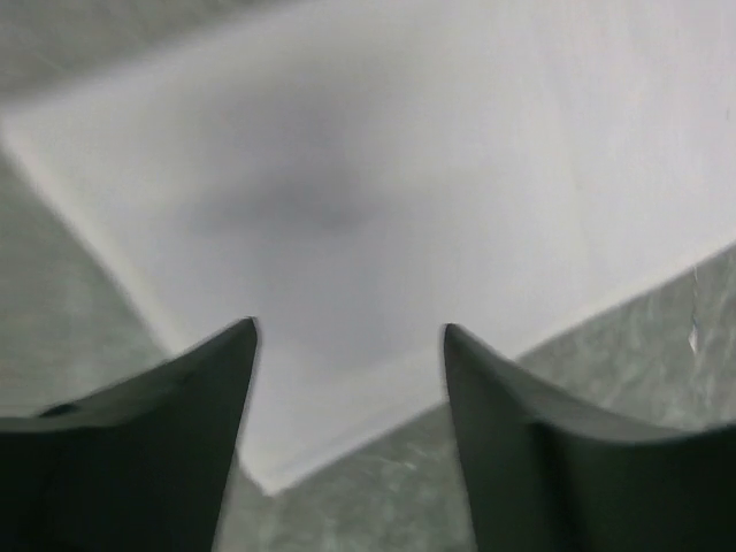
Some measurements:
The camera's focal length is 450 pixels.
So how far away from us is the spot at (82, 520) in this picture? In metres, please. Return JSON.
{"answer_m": 0.064}
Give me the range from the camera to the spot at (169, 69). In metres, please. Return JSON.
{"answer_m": 0.199}
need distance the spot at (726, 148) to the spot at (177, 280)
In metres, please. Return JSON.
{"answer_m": 0.352}
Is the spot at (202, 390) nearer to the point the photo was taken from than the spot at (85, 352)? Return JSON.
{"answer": true}
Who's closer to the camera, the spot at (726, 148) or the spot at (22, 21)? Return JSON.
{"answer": "spot at (22, 21)"}
